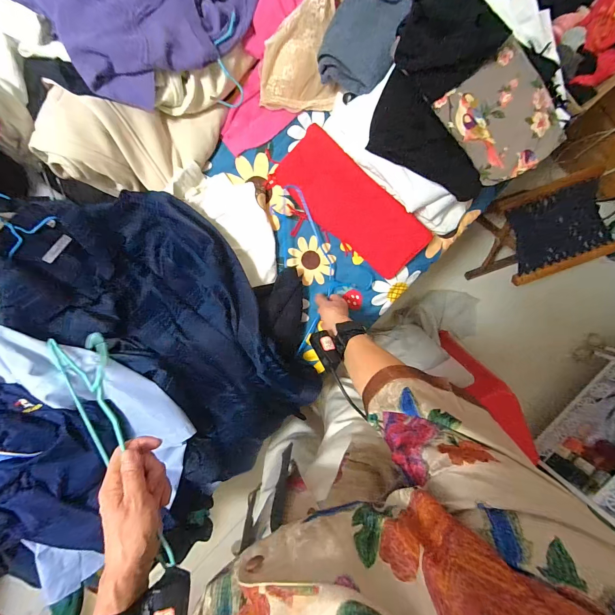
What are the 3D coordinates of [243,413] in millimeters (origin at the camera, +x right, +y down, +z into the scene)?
(-137, 226, 647)

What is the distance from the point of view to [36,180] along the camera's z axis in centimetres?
56.4

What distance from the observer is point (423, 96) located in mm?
468

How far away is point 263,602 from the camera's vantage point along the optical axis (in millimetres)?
195

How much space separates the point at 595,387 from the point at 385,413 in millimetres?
1328

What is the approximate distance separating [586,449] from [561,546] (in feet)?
4.660

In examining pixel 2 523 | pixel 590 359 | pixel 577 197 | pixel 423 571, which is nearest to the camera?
pixel 423 571

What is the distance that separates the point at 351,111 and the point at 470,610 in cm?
66.5

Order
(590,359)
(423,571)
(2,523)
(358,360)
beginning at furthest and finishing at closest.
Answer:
1. (590,359)
2. (2,523)
3. (358,360)
4. (423,571)

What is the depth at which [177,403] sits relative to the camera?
585 mm

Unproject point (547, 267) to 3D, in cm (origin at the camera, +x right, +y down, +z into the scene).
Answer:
(72.9, -12.0, 92.2)

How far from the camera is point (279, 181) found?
0.643 meters

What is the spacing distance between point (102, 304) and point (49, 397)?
0.183 m

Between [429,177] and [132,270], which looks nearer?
[429,177]

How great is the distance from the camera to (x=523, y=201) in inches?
36.62

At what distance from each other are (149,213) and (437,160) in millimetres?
555

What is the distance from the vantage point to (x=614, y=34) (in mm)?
554

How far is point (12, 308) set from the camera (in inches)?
19.95

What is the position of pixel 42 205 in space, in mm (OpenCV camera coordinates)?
(-449, -173, 514)

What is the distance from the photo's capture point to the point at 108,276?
0.592 meters

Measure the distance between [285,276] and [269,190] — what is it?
193 mm

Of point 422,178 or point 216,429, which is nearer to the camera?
point 422,178
